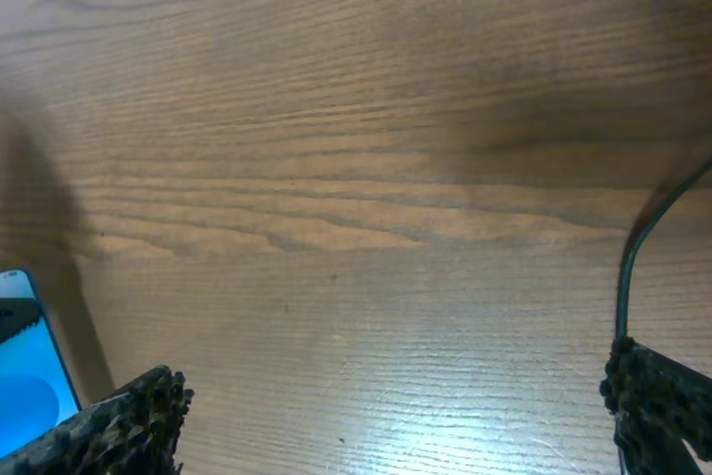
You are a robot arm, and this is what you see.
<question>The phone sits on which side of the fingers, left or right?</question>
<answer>Left.</answer>
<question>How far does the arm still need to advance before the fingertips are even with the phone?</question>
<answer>~132 mm.</answer>
